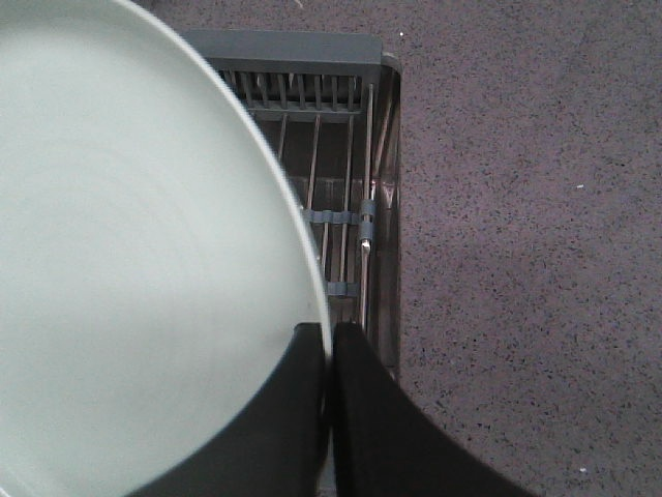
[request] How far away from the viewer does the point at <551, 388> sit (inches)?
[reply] 13.2 inches
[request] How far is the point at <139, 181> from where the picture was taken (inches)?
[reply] 5.8 inches
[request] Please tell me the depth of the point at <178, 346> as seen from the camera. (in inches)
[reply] 6.0 inches
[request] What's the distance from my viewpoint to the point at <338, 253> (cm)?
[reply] 46.7 centimetres
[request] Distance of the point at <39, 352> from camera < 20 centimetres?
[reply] yes
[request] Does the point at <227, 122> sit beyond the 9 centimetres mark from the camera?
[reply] yes
